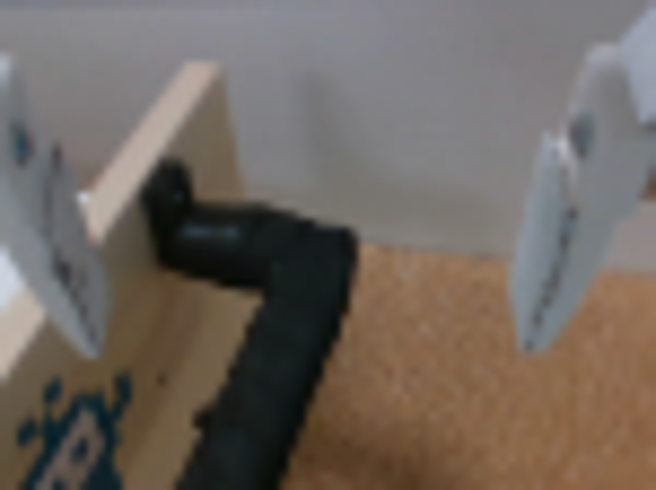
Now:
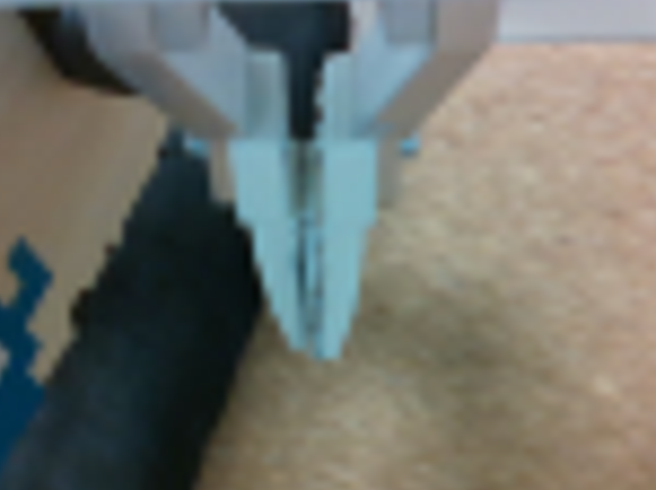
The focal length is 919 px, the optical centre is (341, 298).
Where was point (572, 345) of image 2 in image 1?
hidden
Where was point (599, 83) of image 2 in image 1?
hidden
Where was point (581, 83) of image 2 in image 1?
hidden
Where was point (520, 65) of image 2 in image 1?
hidden
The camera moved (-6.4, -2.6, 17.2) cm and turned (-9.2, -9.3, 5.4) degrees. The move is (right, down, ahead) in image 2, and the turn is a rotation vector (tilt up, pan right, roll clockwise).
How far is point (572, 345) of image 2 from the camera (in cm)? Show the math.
In image 1: hidden, so can't triangulate
Estimated depth: about 31.4 cm
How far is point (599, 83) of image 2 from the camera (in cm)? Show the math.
In image 1: hidden, so can't triangulate
Estimated depth: about 37.8 cm
